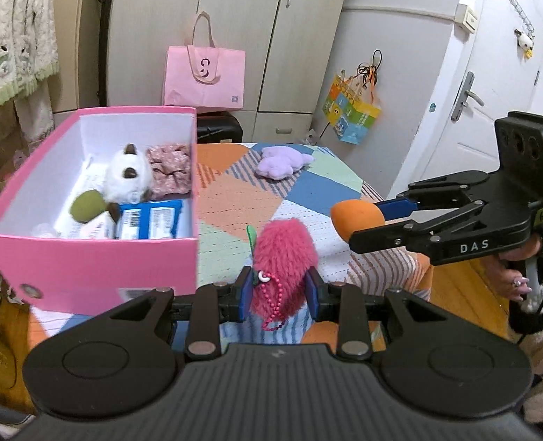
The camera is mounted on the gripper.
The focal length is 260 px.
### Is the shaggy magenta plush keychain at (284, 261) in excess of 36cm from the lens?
No.

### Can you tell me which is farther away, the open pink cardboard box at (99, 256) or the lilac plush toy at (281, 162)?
The lilac plush toy.

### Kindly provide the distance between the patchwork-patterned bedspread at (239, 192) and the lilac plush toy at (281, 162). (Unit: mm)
92mm.

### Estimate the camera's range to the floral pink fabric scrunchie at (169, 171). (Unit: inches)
14in.

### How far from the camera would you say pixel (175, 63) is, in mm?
796mm.

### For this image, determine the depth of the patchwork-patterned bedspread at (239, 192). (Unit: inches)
16in.

